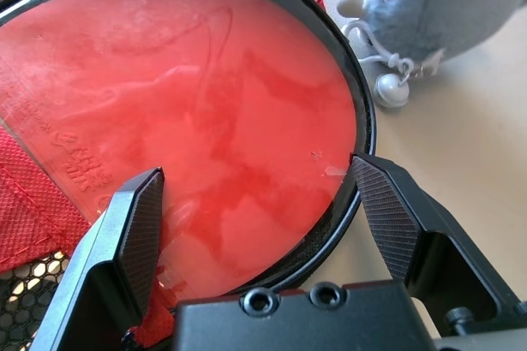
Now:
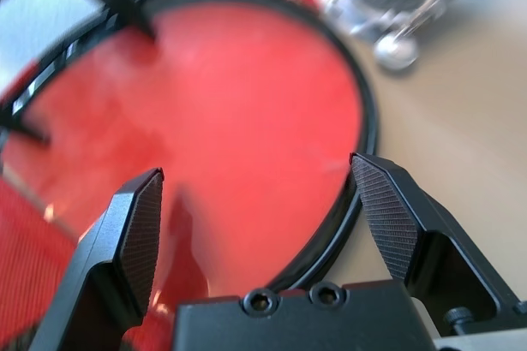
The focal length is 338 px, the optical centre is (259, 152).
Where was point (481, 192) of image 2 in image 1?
[482, 203]
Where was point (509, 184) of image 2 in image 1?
[505, 200]
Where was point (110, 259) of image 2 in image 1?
on the gripper
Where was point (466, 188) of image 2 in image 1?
[470, 197]
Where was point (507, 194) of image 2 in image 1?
[503, 209]
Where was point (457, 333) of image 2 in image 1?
on the gripper
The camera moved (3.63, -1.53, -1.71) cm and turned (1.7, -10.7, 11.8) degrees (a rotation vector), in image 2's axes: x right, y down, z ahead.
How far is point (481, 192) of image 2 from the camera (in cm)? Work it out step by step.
Match in image 1: (482, 203)
Lens distortion: small
Without the rotation = (482, 203) rotated by (-1.7, 10.7, -11.8) degrees = (596, 161)
Disparity in x = 596 - 481 = 115 px
Pixels from centre = 596 - 259 = 337 px
Depth = (focal length * move right - pixels from centre * move ahead) / disparity = (338 * 3.63 - 337 * (-1.71)) / 115 = (1226.94 - (-576.27)) / 115 = 1803.21 / 115 = 15.7 cm
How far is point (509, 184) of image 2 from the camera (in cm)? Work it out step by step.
Match in image 1: (505, 200)
Lens distortion: small
Without the rotation = (505, 200) rotated by (-1.7, 10.7, -11.8) degrees = (626, 152)
Disparity in x = 626 - 509 = 117 px
Pixels from centre = 626 - 259 = 367 px
Depth = (focal length * move right - pixels from centre * move ahead) / disparity = (338 * 3.63 - 367 * (-1.71)) / 117 = (1226.94 - (-627.57)) / 117 = 1854.51 / 117 = 15.9 cm
